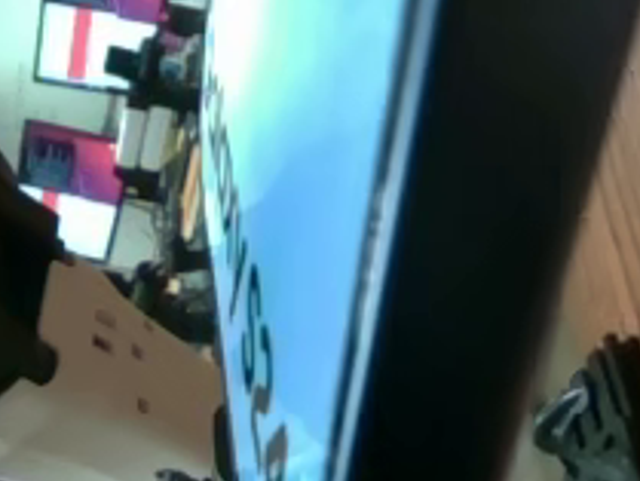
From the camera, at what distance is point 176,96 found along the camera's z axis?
2360 mm

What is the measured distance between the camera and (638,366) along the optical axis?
53.5cm

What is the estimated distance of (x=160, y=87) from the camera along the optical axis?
2.361 meters

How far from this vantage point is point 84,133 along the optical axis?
289.5 cm

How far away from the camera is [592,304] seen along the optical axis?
0.604 m

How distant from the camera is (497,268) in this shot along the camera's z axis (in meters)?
0.043

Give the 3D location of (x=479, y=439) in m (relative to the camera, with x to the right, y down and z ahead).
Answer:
(0.007, 0.009, 0.047)

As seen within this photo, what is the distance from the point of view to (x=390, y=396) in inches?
1.81

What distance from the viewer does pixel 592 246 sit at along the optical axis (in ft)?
2.014

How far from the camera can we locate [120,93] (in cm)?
253.9
